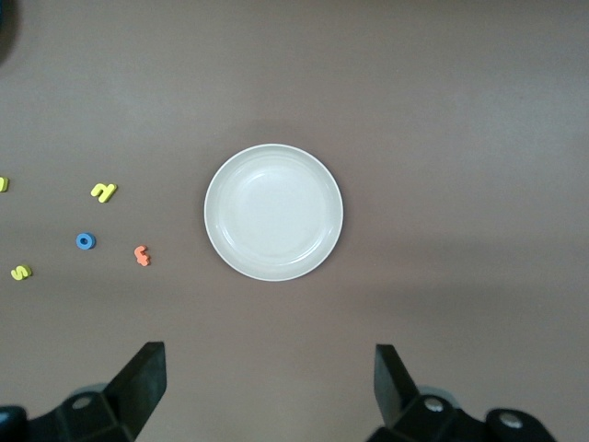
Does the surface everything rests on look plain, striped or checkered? Plain
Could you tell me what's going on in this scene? A white plate sits near the middle of a plain grayish-brown surface. A few small yellow, blue and orange pieces, some looking like letters, are scattered to its left. Two black gripper fingers reach in from the bottom edge.
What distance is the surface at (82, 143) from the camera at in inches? 20.6 in or so.
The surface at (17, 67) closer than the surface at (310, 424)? yes
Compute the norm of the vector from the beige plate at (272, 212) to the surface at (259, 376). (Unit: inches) 10.7 in
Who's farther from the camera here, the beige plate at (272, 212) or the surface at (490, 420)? The beige plate at (272, 212) is more distant.
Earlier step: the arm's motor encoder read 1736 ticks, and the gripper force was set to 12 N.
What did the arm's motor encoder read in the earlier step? The motor encoder read 1736 ticks.
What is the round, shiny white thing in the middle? A plate
